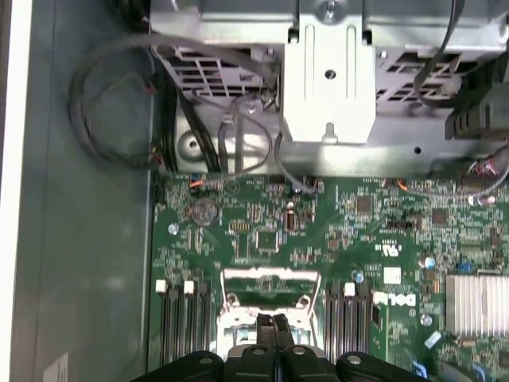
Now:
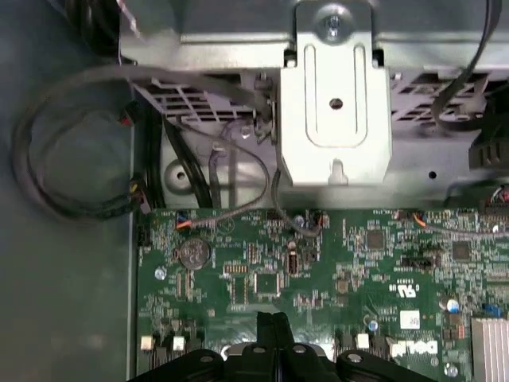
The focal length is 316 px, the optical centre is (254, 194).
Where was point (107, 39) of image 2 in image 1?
[138, 16]
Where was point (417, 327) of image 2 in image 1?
[399, 282]
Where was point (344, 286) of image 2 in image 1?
[335, 245]
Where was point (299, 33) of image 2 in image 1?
[301, 15]
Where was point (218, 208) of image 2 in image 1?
[225, 173]
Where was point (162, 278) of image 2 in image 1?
[175, 233]
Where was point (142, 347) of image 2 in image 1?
[157, 290]
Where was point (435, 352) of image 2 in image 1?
[413, 304]
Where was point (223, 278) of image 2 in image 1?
[229, 234]
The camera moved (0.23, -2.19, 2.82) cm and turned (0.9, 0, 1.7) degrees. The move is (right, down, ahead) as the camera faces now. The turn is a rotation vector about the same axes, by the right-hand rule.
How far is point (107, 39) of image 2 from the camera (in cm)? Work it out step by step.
In image 1: (138, 16)
Lens distortion: small
Without the rotation = (138, 16) rotated by (-0.9, 0, -1.7) degrees = (134, 26)
Parallax in x = 134 − 107 = 27 px
Pixels from centre = 134 − 254 = -120 px
Depth = (focal length × move right − pixels from centre × move ahead) ÷ parallax = (316 × 0.23 − (-120) × 2.82) ÷ 27 = (72.68 − (-338.4)) ÷ 27 = 411.08 ÷ 27 = 15.2 cm
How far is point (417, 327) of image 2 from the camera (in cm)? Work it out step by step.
In image 1: (399, 282)
Lens distortion: small
Without the rotation = (399, 282) rotated by (-0.9, 0, -1.7) degrees = (402, 283)
Parallax in y = 283 − 327 = -44 px
Pixels from centre = 283 − 194 = 89 px
Depth = (focal length × move down − pixels from centre × move ahead) ÷ parallax = (316 × (-2.19) − 89 × 2.82) ÷ (-44) = (-692.04 − 250.98) ÷ (-44) = -943.02 ÷ (-44) = 21.4 cm
